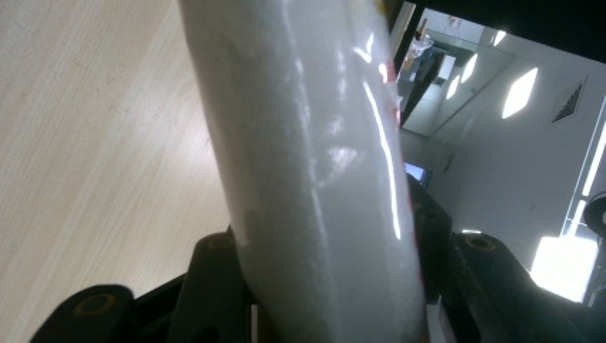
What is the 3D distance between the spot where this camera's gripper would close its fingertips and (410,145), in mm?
3569

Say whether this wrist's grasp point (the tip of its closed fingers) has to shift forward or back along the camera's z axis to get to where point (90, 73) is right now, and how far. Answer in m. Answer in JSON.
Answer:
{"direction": "forward", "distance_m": 0.064}

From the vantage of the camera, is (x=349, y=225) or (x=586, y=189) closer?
(x=349, y=225)

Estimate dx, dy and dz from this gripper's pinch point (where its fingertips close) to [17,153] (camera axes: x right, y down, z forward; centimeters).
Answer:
(-15.2, -1.6, 4.3)

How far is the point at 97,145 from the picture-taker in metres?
0.200

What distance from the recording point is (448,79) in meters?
3.367

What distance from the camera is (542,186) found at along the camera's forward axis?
257.0 cm

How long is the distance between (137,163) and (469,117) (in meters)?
3.905

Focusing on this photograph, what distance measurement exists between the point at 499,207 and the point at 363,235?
338.4 centimetres

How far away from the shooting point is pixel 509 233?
2.734 m

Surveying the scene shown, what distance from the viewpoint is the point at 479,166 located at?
10.622ft

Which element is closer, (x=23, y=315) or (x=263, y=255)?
(x=263, y=255)

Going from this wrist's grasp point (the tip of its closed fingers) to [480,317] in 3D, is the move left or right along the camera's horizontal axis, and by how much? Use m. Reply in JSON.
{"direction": "right", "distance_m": 0.024}

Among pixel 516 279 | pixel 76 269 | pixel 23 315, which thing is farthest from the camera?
pixel 76 269

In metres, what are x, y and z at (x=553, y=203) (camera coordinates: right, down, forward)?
(1.999, 0.257, 2.451)

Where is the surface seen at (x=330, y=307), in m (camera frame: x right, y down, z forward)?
(0.006, 0.027, 0.060)

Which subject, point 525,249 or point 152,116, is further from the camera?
point 525,249

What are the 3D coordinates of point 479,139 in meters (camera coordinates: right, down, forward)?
(1.908, -0.346, 3.333)

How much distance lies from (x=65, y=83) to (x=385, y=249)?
18.7 cm

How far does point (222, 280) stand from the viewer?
0.063 metres

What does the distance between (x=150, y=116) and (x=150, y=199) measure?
82 millimetres

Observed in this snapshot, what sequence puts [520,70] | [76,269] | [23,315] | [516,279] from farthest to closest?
[520,70]
[76,269]
[23,315]
[516,279]

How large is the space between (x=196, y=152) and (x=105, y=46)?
6.21 inches

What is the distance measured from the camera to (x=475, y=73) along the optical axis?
3402mm

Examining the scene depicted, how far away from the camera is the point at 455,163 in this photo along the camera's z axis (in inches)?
140.73

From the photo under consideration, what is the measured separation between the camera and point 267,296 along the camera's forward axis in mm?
62

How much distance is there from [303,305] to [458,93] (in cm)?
384.8
